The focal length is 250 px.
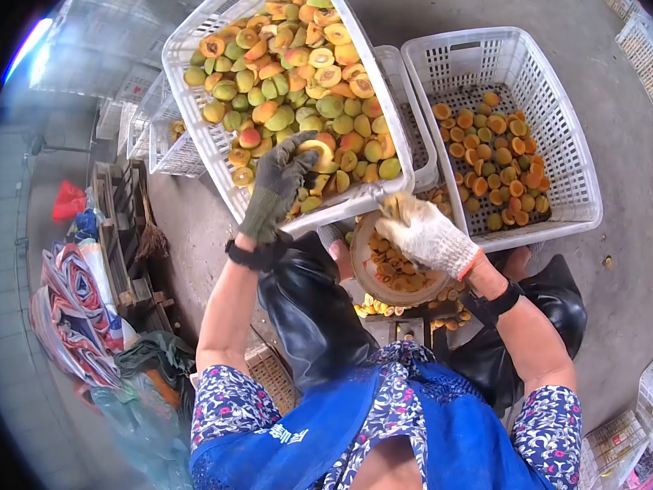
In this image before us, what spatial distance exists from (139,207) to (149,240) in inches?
17.35

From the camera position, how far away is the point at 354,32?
9.88 inches

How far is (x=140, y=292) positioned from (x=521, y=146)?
194.3cm

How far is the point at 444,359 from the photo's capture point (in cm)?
39.0

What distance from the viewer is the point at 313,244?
608mm

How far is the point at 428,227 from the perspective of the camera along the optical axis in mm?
269

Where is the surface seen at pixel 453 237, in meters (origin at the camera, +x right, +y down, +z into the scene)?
(0.144, -0.009, 0.260)

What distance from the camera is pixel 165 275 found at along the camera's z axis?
1.321 m

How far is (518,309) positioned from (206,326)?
40.0 cm

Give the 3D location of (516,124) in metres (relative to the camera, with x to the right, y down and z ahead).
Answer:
(0.534, -0.358, 0.508)

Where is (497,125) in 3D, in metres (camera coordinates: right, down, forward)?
(0.489, -0.359, 0.547)

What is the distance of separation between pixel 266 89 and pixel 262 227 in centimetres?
31.1

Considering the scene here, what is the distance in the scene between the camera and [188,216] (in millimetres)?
1192

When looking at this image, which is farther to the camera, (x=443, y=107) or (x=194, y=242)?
(x=194, y=242)

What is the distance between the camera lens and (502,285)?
0.235 meters

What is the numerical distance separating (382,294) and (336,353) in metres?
0.231

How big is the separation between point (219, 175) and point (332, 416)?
45.1cm

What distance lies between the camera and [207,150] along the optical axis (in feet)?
1.434

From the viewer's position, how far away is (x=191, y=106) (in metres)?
0.398
